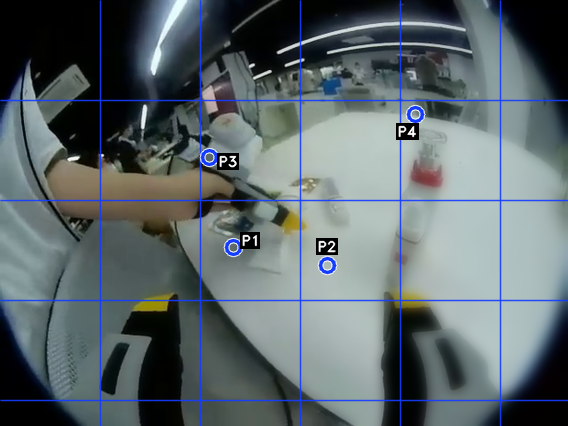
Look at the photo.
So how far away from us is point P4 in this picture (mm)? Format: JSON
{"result_mm": 1558}
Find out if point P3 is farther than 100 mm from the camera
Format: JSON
{"result": true}
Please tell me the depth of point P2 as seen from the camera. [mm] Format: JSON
{"result_mm": 255}
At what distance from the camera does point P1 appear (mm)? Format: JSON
{"result_mm": 344}
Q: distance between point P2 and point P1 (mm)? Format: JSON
{"result_mm": 179}
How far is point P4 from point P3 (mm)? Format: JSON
{"result_mm": 2408}
